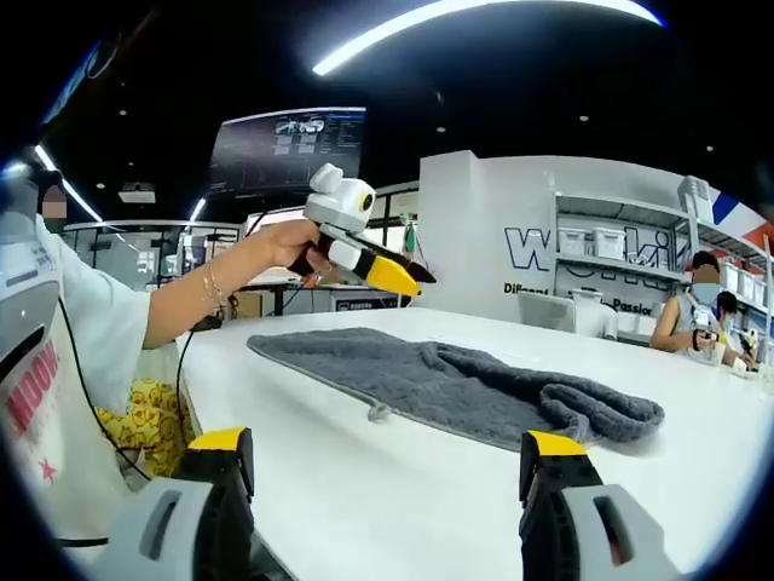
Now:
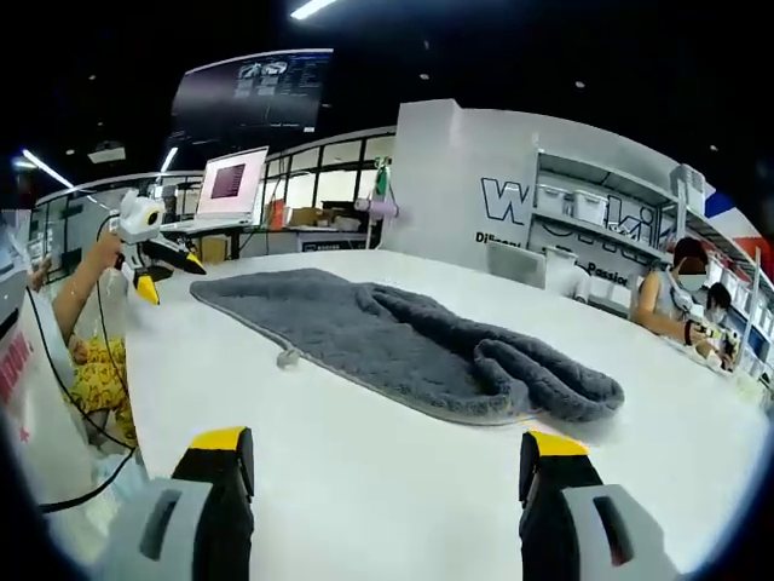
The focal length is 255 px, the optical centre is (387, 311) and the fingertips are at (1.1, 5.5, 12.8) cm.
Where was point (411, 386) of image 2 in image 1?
[498, 430]
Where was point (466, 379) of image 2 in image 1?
[537, 419]
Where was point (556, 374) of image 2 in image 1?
[610, 405]
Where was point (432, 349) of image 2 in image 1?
[501, 397]
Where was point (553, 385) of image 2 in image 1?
[609, 414]
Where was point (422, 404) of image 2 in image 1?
[510, 444]
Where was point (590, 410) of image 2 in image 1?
[639, 429]
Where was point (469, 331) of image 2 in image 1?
[532, 379]
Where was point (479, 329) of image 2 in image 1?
[541, 377]
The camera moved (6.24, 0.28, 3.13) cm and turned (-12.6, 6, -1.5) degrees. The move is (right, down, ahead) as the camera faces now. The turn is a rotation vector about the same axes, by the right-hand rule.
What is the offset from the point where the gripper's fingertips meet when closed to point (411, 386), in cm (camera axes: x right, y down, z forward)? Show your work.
Same point in image 1: (498, 430)
Lens distortion: too large to triangulate
Depth by eye ~ 21.9 cm
Right of the camera ~ 2.1 cm
Down from the camera ~ 6.7 cm
From the fingertips = (right, down, depth) - fingertips = (2.1, 6.7, 21.9) - (1.1, 5.5, 12.8) = (1.0, 1.2, 9.1) cm
If I closed now, would that point be between the fingertips? no
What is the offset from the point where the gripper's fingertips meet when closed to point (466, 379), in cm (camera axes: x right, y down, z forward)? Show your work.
Same point in image 1: (537, 419)
Lens distortion: too large to triangulate
Depth by eye ~ 24.0 cm
Right of the camera ~ 7.8 cm
Down from the camera ~ 6.8 cm
From the fingertips = (right, down, depth) - fingertips = (7.8, 6.8, 24.0) - (1.1, 5.5, 12.8) = (6.7, 1.3, 11.2) cm
If I closed now, would that point be between the fingertips? no
